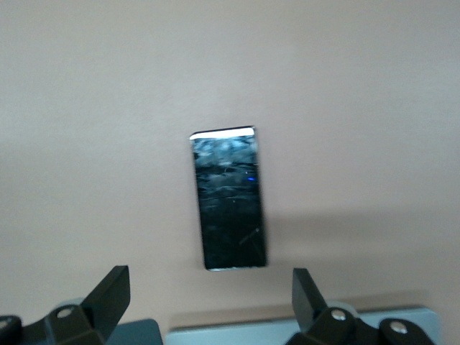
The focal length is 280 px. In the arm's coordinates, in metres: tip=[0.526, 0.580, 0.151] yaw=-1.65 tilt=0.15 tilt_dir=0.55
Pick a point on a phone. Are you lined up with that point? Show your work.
Phone: pixel (228, 201)
Where the gripper would land: (232, 227)
Gap right in the image: about -0.004 m
Gap up in the image: about 0.029 m
Image right, in the arm's axes = (cos(yaw), sin(yaw)) = (cos(-1.65), sin(-1.65)) = (-0.079, -0.997)
Image up, in the arm's axes = (-sin(yaw), cos(yaw)) = (0.997, -0.079)
Move = gap right * image right + gap up * image up = -0.004 * (-0.079, -0.997) + 0.029 * (0.997, -0.079) = (0.029, 0.002) m
Target = tip + move = (0.526, 0.580) + (0.029, 0.002) = (0.555, 0.582) m
Length of the move = sqrt(0.029^2 + 0.002^2) = 0.029 m
Lined up (within 0.02 m)? 0.029 >= 0.02, so no
